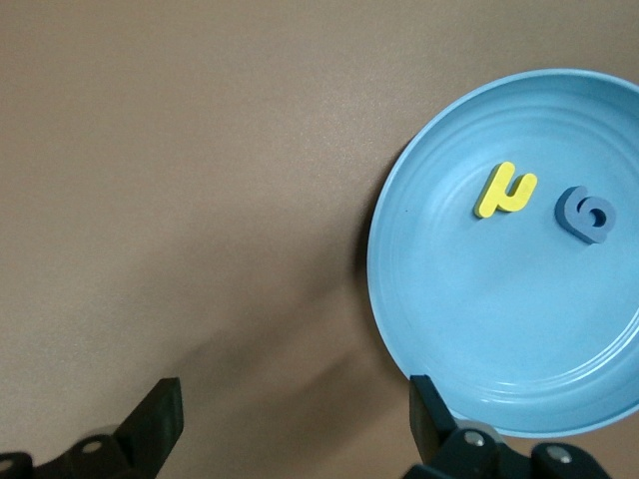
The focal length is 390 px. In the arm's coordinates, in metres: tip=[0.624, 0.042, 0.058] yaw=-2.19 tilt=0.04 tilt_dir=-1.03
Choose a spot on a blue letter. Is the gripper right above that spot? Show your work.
Blue letter: at (584, 215)
Going straight down, the gripper lands at: (300, 335)
Offset right in the image ≈ 0.161 m
Offset up in the image ≈ 0.068 m
Image right, in the arm's axes = (cos(yaw), sin(yaw)) = (cos(-2.19), sin(-2.19)) = (-0.580, -0.814)
Image up, in the arm's axes = (-sin(yaw), cos(yaw)) = (0.814, -0.580)
Move = offset right × image right + offset up × image up = 0.161 × (-0.580, -0.814) + 0.068 × (0.814, -0.580) = (-0.038, -0.170) m
Target = tip + move = (0.624, 0.042) + (-0.038, -0.170) = (0.586, -0.128) m
Length of the move = √((-0.038)² + (-0.170)²) = 0.174 m
Lined up (within 0.02 m)? 0.174 ≥ 0.02, so no
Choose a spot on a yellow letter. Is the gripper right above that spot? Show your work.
Yellow letter: at (501, 192)
Going straight down, the gripper lands at: (300, 335)
Offset right in the image ≈ 0.112 m
Offset up in the image ≈ 0.081 m
Image right, in the arm's axes = (cos(yaw), sin(yaw)) = (cos(-2.19), sin(-2.19)) = (-0.580, -0.814)
Image up, in the arm's axes = (-sin(yaw), cos(yaw)) = (0.814, -0.580)
Move = offset right × image right + offset up × image up = 0.112 × (-0.580, -0.814) + 0.081 × (0.814, -0.580) = (0.001, -0.138) m
Target = tip + move = (0.624, 0.042) + (0.001, -0.138) = (0.625, -0.096) m
Length of the move = √(0.001² + (-0.138)²) = 0.138 m
Lined up (within 0.02 m)? 0.138 ≥ 0.02, so no
